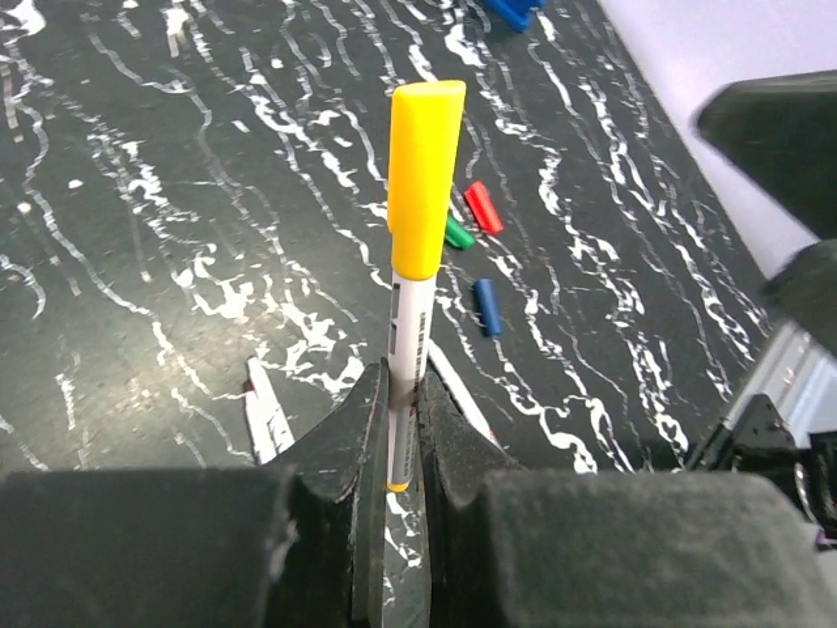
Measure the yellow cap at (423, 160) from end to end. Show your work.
True size: about 4.0 cm
Edges: (414, 279), (429, 83)
Size in the image = sqrt((429 - 414)^2 + (279 - 83)^2) = 197 px
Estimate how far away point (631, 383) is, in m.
0.436
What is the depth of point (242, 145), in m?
0.321
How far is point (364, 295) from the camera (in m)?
0.337
